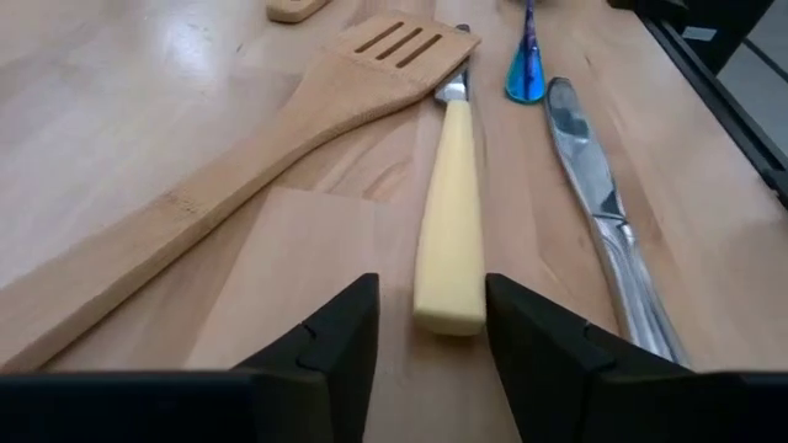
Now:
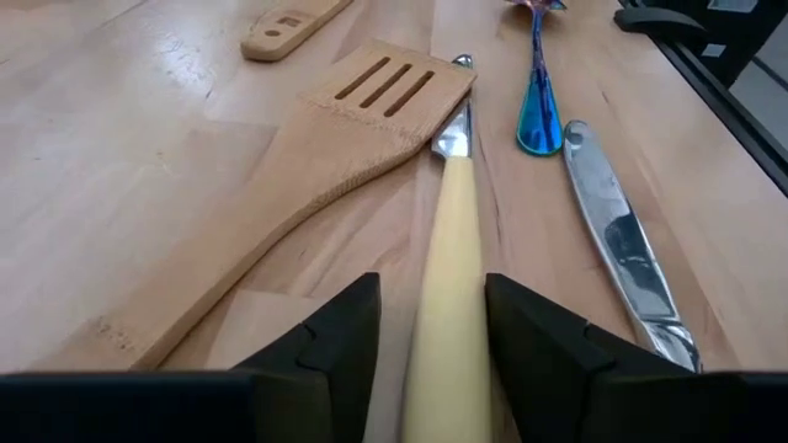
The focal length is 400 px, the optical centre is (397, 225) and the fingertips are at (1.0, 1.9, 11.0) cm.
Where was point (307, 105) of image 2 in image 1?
[330, 55]
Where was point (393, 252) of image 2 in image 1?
[398, 166]
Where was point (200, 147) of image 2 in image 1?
[235, 88]
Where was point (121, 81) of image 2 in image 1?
[162, 35]
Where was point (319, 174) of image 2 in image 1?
[339, 107]
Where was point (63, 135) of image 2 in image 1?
[118, 75]
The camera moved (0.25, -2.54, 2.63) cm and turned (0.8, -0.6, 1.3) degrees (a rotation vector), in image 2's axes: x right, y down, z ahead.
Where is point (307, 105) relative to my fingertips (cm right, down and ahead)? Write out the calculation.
Same point in image 1: (330, 55)
Lens distortion: small
With the camera's turn undone = (330, 55) rotated by (-0.8, 0.6, -1.3) degrees = (331, 63)
Shift in y = 63 - 105 = -42 px
Pixels from centre = 63 - 225 = -162 px
Depth = (focal length * move down - pixels from centre * move ahead) / shift = (400 * (-2.54) - (-162) * 2.63) / (-42) = (-1016 - (-426.06)) / (-42) = -589.94 / (-42) = 14.0 cm
Right of the camera = (x - centre x) * depth / focal length = (307 - 397) * 14.0 / 400 = -3.1 cm
Down from the camera = (y - centre y) * depth / focal length = (105 - 225) * 14.0 / 400 = -4.2 cm
Offset = (right, down, depth) - fingertips = (-3.1, -4.2, 14.0) - (1.0, 1.9, 11.0) = (-4.1, -6.1, 3.0) cm
Between the fingers? no
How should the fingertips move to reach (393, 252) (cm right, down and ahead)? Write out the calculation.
Same point in image 1: (398, 166)
Lens distortion: small
With the camera's turn undone = (398, 166) rotated by (-0.8, 0.6, -1.3) degrees = (401, 172)
Shift in y = 172 - 252 = -80 px
Pixels from centre = 172 - 225 = -53 px
Depth = (focal length * move down - pixels from centre * move ahead) / shift = (400 * (-2.54) - (-53) * 2.63) / (-80) = (-1016 - (-139.39)) / (-80) = -876.61 / (-80) = 11.0 cm
Right of the camera = (x - centre x) * depth / focal length = (393 - 397) * 11.0 / 400 = -0.1 cm
Down from the camera = (y - centre y) * depth / focal length = (252 - 225) * 11.0 / 400 = 0.7 cm
Offset = (right, down, depth) - fingertips = (-0.1, 0.7, 11.0) - (1.0, 1.9, 11.0) = (-1.1, -1.2, 0.0) cm
Between the fingers? maybe
